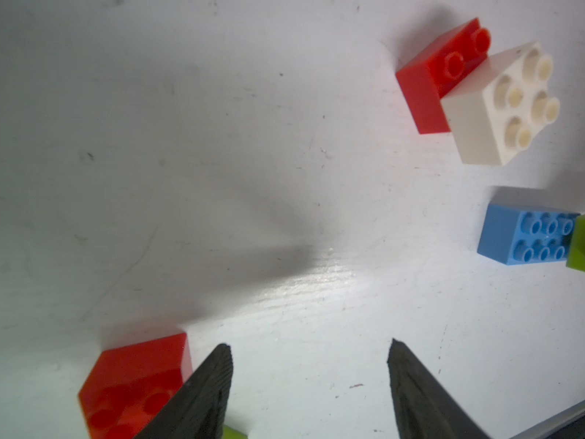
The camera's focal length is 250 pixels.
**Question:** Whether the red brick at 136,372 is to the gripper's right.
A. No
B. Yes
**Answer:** A. No

